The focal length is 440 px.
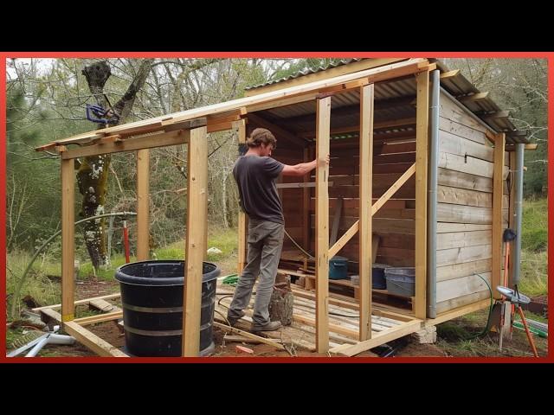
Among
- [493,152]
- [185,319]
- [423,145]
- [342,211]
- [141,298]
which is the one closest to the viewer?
[185,319]

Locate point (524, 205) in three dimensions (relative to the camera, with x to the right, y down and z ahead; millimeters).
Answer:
(3180, -28, 5684)

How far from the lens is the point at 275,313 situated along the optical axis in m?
4.35

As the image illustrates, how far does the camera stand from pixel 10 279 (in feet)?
19.0

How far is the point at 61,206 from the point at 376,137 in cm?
426

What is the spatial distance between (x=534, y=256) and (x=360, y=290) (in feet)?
12.4

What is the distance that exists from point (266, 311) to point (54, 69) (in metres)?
6.41

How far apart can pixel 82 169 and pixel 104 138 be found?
3.69 meters

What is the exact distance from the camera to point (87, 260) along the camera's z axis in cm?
888

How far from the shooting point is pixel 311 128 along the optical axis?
691 centimetres

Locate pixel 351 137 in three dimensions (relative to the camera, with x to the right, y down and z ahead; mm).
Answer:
(1133, -1080, 6762)

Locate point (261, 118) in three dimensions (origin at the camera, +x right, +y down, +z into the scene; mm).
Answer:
(-230, -1362, 6715)

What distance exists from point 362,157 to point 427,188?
94cm

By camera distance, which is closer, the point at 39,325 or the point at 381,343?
the point at 381,343

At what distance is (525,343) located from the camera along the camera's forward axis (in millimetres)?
5020

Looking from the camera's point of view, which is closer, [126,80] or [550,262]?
[550,262]

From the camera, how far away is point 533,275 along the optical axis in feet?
21.6

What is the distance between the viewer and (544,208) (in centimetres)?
578

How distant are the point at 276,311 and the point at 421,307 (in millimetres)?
1422

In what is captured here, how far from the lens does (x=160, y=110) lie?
937 cm

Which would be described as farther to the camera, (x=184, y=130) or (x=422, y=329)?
(x=422, y=329)

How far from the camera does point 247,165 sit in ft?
12.7

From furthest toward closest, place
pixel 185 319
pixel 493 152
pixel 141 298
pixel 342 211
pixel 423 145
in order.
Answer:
pixel 342 211 → pixel 493 152 → pixel 423 145 → pixel 141 298 → pixel 185 319
